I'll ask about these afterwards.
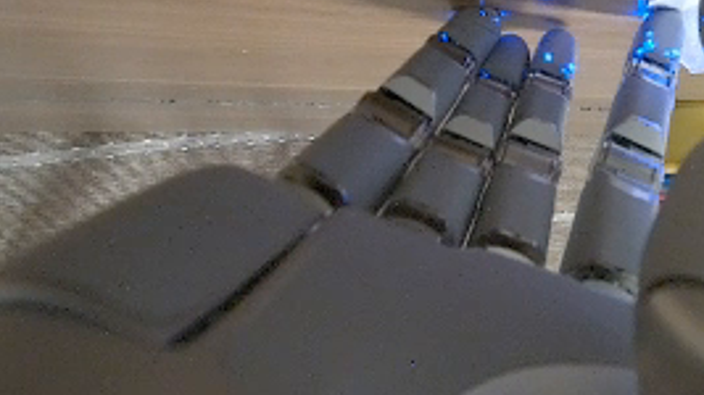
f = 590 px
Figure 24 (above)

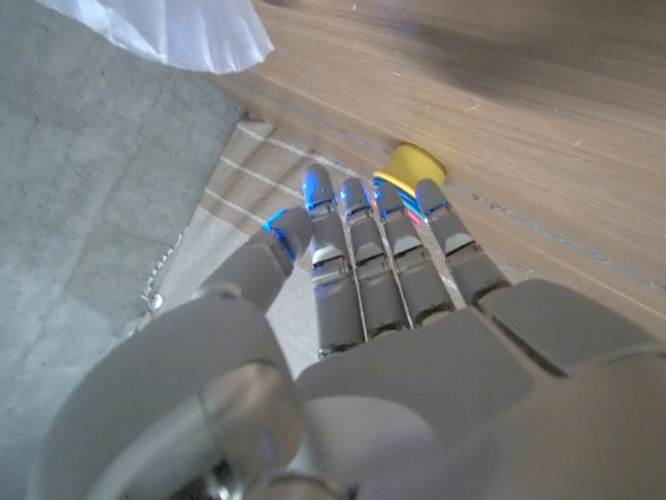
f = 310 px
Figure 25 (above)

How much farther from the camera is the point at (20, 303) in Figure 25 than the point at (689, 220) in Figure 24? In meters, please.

0.843 metres

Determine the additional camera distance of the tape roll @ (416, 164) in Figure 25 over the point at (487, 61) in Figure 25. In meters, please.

~0.182 metres

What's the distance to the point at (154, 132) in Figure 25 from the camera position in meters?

~0.924 metres

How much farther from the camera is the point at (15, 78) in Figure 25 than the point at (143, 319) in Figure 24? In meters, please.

0.649 metres

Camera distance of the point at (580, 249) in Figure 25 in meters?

~0.296 metres

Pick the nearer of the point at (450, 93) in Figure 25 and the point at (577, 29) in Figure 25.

the point at (577, 29) in Figure 25

